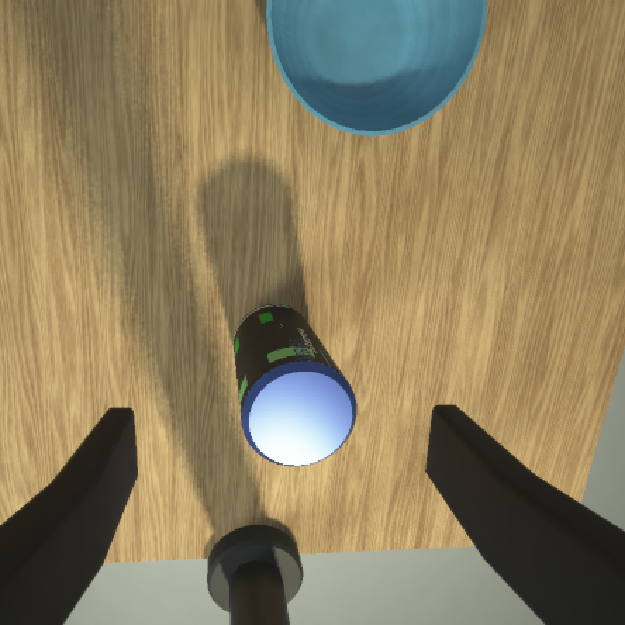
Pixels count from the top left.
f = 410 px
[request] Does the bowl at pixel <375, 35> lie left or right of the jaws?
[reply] right
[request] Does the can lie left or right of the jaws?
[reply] right
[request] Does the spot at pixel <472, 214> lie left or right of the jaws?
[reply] right
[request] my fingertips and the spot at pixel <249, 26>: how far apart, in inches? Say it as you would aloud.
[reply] eleven inches
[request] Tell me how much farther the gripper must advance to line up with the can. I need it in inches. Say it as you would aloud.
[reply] four inches
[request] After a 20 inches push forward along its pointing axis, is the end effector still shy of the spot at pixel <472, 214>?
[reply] no
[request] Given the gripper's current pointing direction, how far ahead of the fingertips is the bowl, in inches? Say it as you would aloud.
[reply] nine inches
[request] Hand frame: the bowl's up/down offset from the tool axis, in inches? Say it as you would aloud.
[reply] seven inches up
